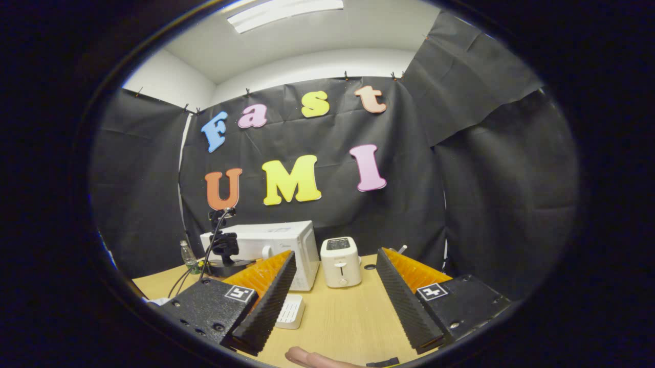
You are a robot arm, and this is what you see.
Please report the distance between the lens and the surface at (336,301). Looks like 0.400 meters.
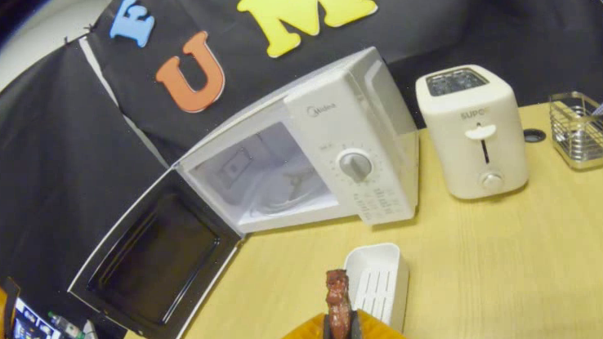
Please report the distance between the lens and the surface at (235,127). Looks like 0.385 meters.
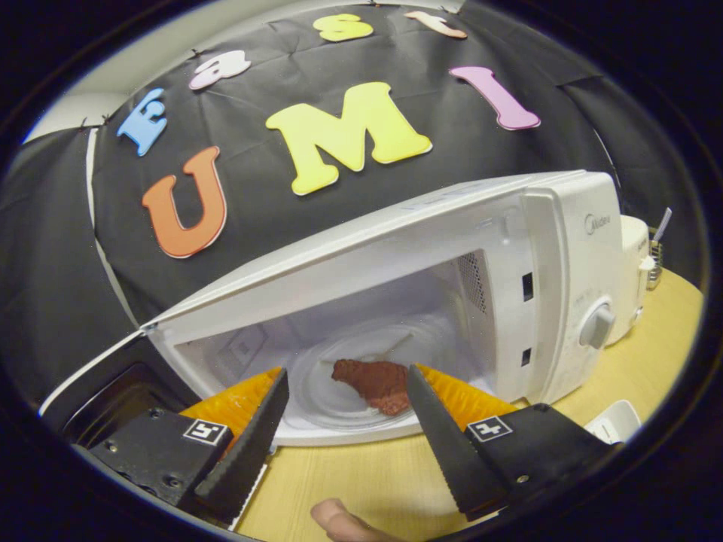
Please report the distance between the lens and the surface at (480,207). Looks like 0.127 meters.
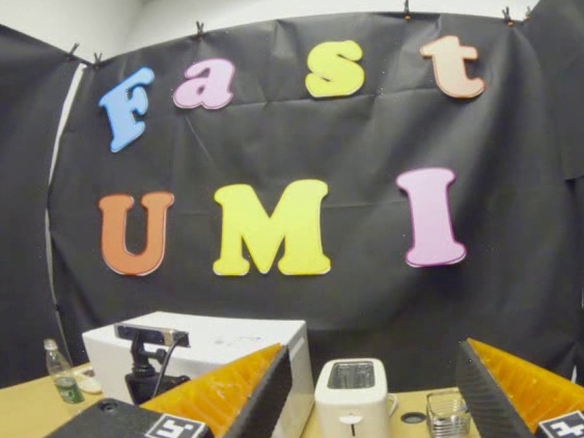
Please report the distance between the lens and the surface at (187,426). Looks like 0.075 meters.
